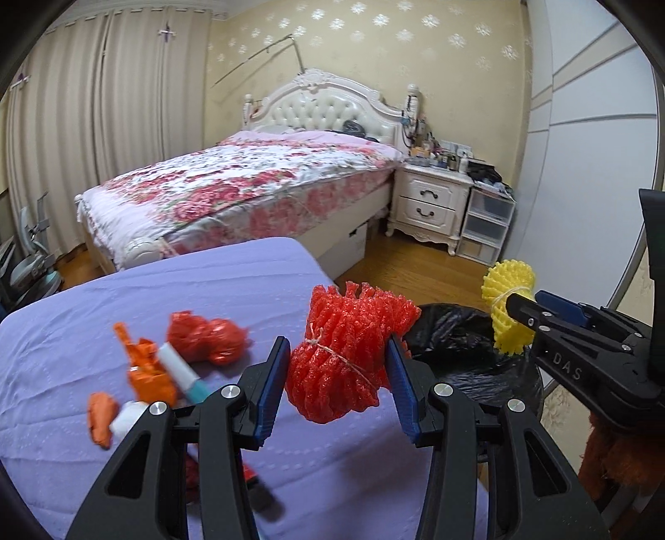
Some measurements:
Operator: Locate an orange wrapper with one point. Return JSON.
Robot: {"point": [148, 370]}
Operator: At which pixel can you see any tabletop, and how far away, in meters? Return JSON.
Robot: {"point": [125, 291], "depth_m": 0.28}
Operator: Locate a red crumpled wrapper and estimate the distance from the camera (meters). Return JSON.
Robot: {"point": [206, 339], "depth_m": 0.20}
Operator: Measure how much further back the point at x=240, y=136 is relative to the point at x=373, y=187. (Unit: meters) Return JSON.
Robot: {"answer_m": 0.64}
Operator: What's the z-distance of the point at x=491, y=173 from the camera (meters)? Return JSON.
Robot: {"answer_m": 1.37}
